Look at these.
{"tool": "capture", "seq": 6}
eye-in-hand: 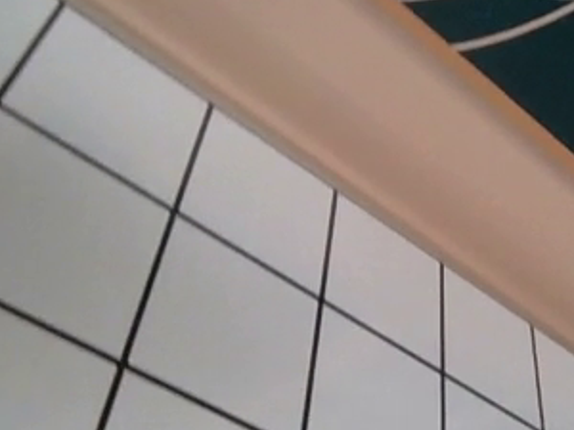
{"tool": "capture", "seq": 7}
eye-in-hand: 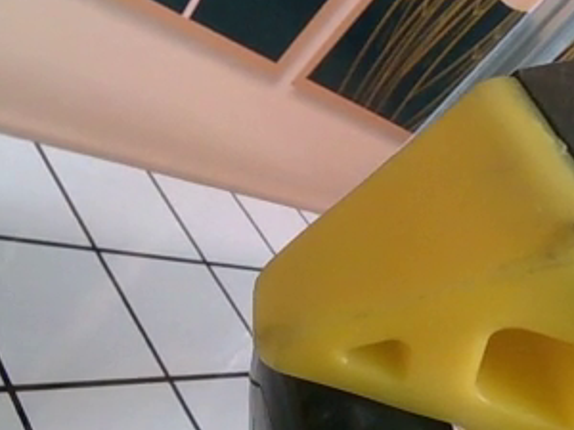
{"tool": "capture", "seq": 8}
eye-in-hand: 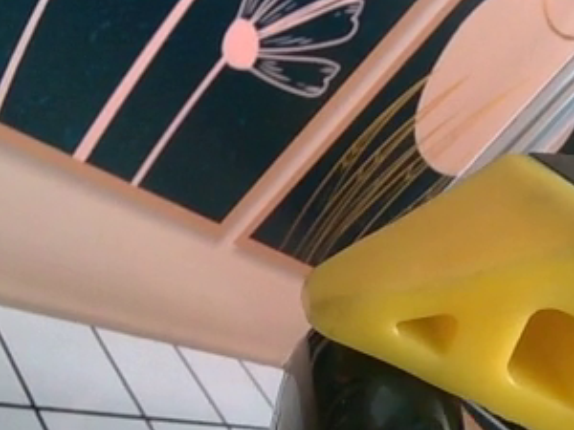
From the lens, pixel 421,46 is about 67.9 cm away.
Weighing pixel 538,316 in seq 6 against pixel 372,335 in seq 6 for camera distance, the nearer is pixel 372,335 in seq 6.
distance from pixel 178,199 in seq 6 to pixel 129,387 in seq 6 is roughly 11.8 cm
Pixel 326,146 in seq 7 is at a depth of 77.4 cm.
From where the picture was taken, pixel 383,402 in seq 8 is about 8.2 cm away.
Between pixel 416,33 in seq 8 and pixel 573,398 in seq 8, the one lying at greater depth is pixel 416,33 in seq 8.
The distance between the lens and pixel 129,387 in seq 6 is 33.0 cm.
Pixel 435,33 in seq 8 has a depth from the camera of 67.5 cm.
